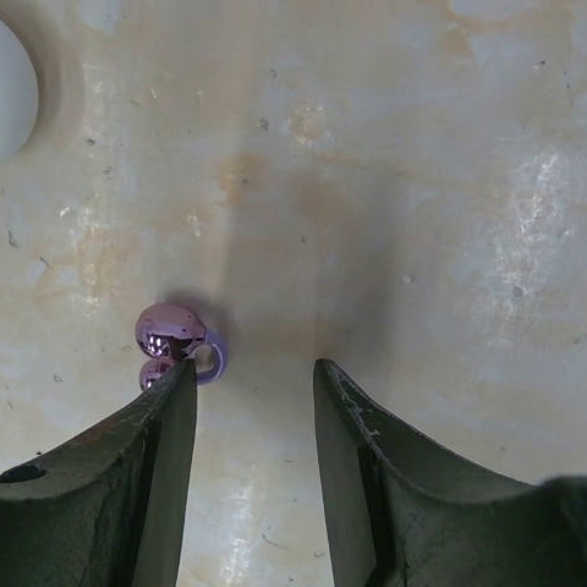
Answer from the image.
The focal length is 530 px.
fingertips to the purple earbud seen at x=173, y=333 along approach axis - 0.7 centimetres
the purple earbud seen at x=173, y=333 L-R distance from jaws - 2.3 centimetres to the left
